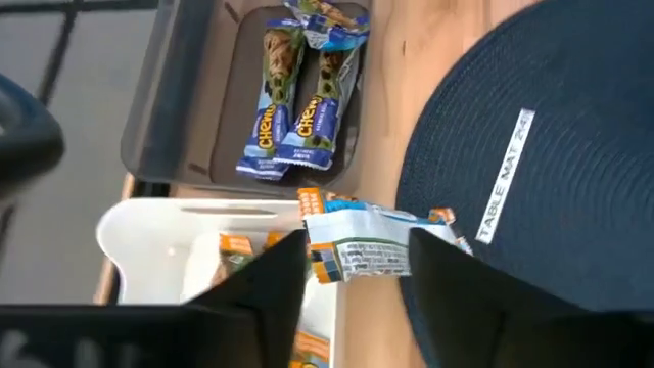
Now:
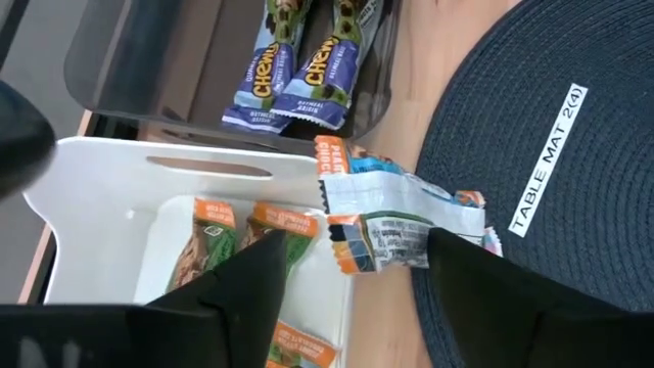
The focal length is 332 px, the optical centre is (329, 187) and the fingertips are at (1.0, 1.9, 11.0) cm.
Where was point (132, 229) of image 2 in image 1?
[173, 262]
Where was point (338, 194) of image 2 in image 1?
[316, 228]
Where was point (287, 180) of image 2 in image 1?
[287, 216]
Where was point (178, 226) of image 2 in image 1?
[207, 257]
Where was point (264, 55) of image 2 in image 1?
[265, 115]
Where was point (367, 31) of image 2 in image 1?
[347, 84]
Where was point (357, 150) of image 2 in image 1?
[329, 195]
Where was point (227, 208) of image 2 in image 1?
[245, 240]
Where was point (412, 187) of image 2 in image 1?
[374, 218]
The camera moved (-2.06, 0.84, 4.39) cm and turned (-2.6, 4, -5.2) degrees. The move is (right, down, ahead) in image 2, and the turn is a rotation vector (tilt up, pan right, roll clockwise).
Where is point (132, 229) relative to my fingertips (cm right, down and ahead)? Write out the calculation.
In image 1: (173, 262)
Lens distortion: small
Without the rotation = (173, 262) rotated by (2.6, -4, 5.2) degrees = (139, 233)
Shift in x = 139 - 132 = 7 px, too small to triangulate
Depth: about 17.6 cm
Right of the camera: about -10.6 cm
Down from the camera: about 2.2 cm
Offset = (right, down, depth) - fingertips = (-10.6, 2.2, 17.6) - (1.0, 1.9, 11.0) = (-11.6, 0.3, 6.6) cm
Between the fingers? no
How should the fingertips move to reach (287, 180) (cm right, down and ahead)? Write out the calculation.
In image 1: (287, 216)
Lens distortion: small
Without the rotation = (287, 216) rotated by (2.6, -4, 5.2) degrees = (262, 196)
Shift in x = 262 - 287 = -25 px
Pixels from centre = 262 - 329 = -67 px
Depth = (focal length * move right - pixels from centre * move ahead) / shift = (332 * (-2.06) - (-67) * 4.39) / (-25) = (-683.92 - (-294.13)) / (-25) = -389.79 / (-25) = 15.6 cm
Right of the camera = (x - centre x) * depth / focal length = (287 - 329) * 15.6 / 332 = -2.0 cm
Down from the camera = (y - centre y) * depth / focal length = (180 - 187) * 15.6 / 332 = -0.3 cm
Offset = (right, down, depth) - fingertips = (-2.0, -0.3, 15.6) - (1.0, 1.9, 11.0) = (-3.0, -2.2, 4.6) cm
Between the fingers? no
